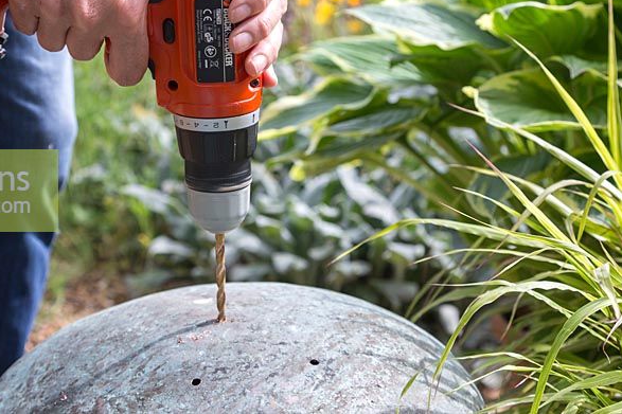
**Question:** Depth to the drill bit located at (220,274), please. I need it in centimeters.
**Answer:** The estimated depth of the drill bit located at (220,274) from the camera is 76.9 cm.

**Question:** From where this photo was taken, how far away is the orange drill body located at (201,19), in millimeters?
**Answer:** Relative to the camera, the orange drill body located at (201,19) sits at a depth of 736 mm.

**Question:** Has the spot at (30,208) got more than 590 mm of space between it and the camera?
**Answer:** yes

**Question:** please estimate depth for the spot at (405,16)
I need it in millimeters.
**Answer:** The z-distance from the camera to the spot at (405,16) is 988 mm.

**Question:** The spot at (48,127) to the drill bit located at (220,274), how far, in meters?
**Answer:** The real-world distance between the spot at (48,127) and the drill bit located at (220,274) is approximately 0.198 m.

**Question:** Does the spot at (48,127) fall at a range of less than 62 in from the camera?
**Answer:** yes

